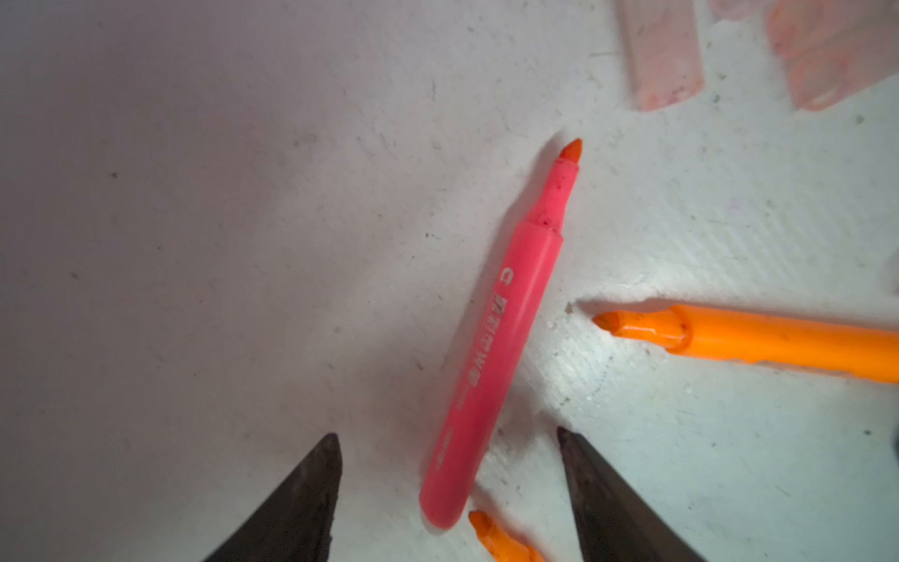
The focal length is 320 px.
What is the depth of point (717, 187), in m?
0.097
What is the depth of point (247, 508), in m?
0.117
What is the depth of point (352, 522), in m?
0.117
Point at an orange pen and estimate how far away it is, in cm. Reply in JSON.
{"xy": [700, 332], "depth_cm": 9.1}
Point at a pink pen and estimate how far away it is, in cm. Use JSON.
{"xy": [526, 272], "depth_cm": 9.2}
